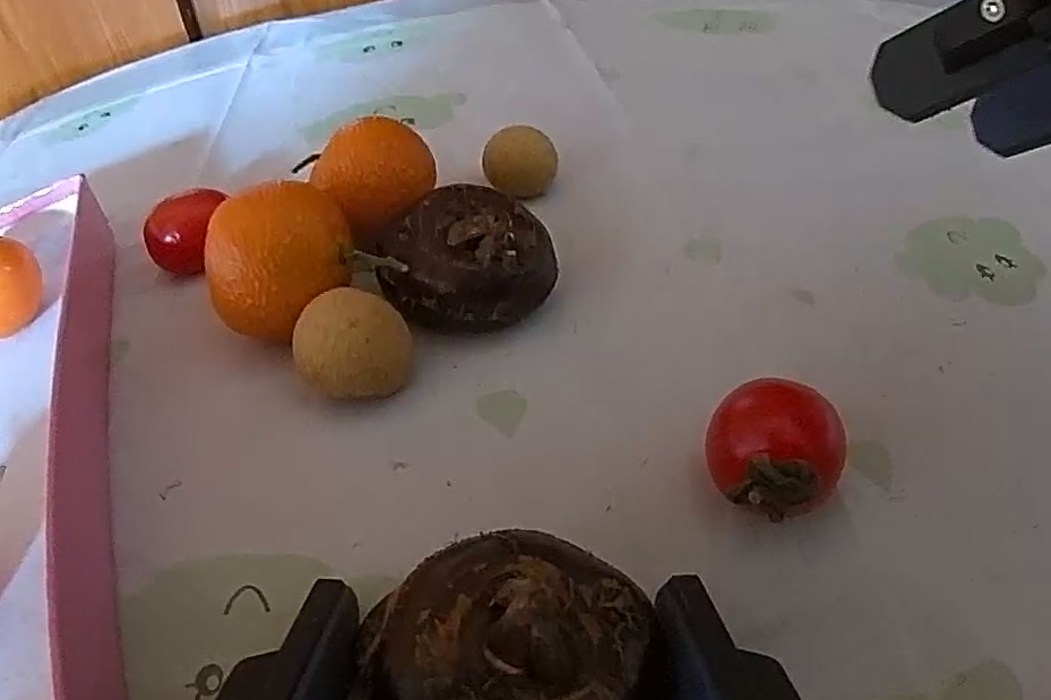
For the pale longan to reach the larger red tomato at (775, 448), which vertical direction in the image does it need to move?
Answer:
Down
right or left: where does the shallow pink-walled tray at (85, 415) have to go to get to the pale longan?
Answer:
Right
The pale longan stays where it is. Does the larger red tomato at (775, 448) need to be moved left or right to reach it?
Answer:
Left
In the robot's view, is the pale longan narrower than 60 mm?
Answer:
Yes
